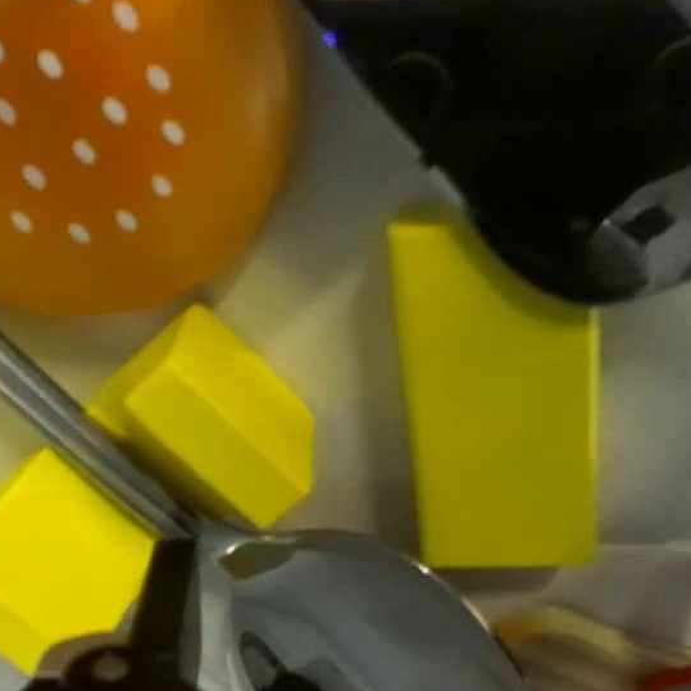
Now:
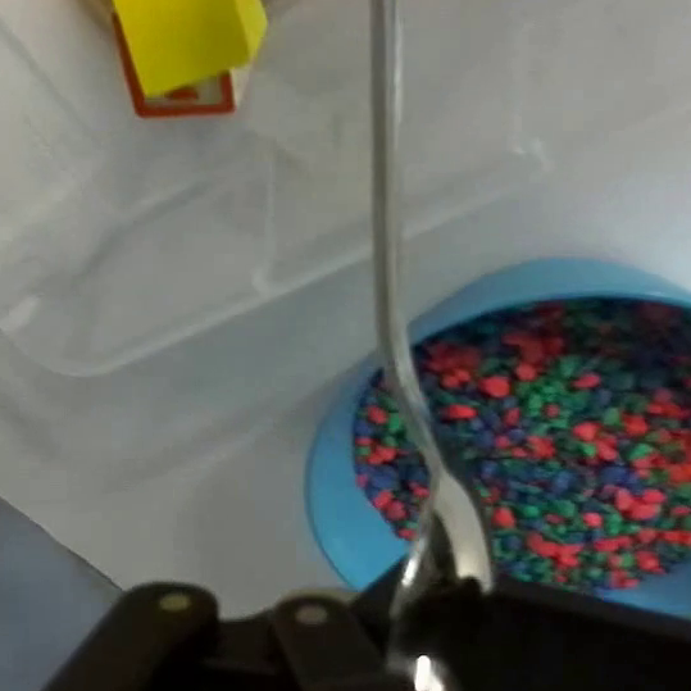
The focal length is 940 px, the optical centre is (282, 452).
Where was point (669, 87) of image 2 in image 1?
out of view
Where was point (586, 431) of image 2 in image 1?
out of view
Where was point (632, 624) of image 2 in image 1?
on the gripper
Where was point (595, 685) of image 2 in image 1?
on the gripper
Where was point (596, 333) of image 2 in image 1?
out of view
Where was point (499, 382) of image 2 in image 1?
out of view
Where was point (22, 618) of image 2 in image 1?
out of view
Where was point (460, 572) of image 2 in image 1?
on the gripper
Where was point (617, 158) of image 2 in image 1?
out of view
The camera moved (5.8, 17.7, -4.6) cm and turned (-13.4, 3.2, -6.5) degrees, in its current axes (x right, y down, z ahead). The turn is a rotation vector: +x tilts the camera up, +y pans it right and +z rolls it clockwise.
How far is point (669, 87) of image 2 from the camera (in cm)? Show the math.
Match in image 1: out of view, so can't triangulate
Estimated depth ≈ 28.5 cm
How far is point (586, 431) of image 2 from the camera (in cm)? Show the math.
Match in image 1: out of view, so can't triangulate
Estimated depth ≈ 32.9 cm
